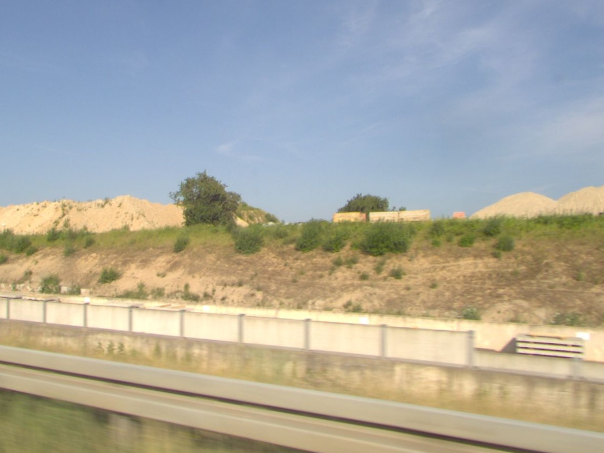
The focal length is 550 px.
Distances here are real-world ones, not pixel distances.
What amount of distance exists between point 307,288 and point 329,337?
25135mm

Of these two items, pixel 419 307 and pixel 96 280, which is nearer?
pixel 419 307

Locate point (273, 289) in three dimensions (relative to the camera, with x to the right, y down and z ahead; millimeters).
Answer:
(-2360, 4865, 43606)

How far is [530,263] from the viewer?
4157 cm

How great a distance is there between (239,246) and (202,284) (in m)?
5.89

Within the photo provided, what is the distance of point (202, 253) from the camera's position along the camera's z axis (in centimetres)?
5314

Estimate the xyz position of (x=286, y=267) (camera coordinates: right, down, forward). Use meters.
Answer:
(-1.39, 3.38, 47.21)

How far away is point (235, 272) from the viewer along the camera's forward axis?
47743mm

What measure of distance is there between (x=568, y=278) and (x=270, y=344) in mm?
27396

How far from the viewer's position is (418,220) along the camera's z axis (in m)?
54.6

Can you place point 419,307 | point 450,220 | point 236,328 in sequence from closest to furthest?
point 236,328 → point 419,307 → point 450,220

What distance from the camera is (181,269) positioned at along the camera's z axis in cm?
5112

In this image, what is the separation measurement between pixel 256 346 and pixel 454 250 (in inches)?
1148

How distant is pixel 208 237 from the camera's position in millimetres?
56317

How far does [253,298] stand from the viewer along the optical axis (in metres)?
43.0

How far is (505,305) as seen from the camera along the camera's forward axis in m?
37.1

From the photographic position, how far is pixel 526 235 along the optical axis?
45.4m

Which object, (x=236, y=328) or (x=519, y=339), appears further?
(x=519, y=339)

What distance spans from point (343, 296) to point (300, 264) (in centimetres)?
699

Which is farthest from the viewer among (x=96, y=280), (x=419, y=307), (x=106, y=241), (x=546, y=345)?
(x=106, y=241)

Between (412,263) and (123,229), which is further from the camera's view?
(123,229)

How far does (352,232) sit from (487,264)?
12.2 m

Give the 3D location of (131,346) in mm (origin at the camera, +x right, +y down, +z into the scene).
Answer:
(-6262, 4235, 19284)
